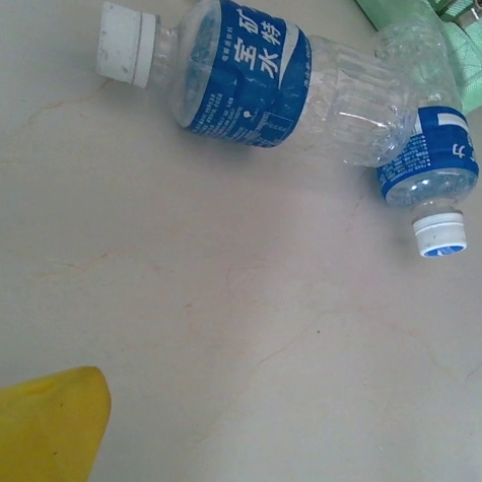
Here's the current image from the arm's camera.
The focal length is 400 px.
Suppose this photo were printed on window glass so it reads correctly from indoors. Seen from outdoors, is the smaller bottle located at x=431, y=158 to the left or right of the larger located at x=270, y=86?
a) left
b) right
a)
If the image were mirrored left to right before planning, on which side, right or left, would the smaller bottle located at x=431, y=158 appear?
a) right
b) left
b)
